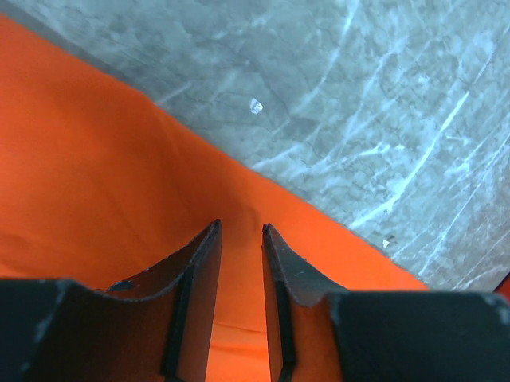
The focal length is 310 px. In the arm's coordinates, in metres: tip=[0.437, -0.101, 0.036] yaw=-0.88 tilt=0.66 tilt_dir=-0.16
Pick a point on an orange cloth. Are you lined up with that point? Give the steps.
Orange cloth: pixel (96, 175)
Going straight down, the gripper lands at: (223, 211)
Offset right in the image ≈ -0.055 m
Offset up in the image ≈ 0.032 m
Image right, in the arm's axes = (cos(yaw), sin(yaw)) = (cos(-0.88), sin(-0.88)) = (0.637, -0.771)
Image up, in the arm's axes = (-sin(yaw), cos(yaw)) = (0.771, 0.637)
Move = offset right × image right + offset up × image up = -0.055 × (0.637, -0.771) + 0.032 × (0.771, 0.637) = (-0.010, 0.063) m
Goal = tip + move = (0.437, -0.101) + (-0.010, 0.063) = (0.427, -0.038) m
Distance to move = √((-0.010)² + 0.063²) = 0.064 m
Lined up (within 0.02 m)? 0.064 ≥ 0.02, so no
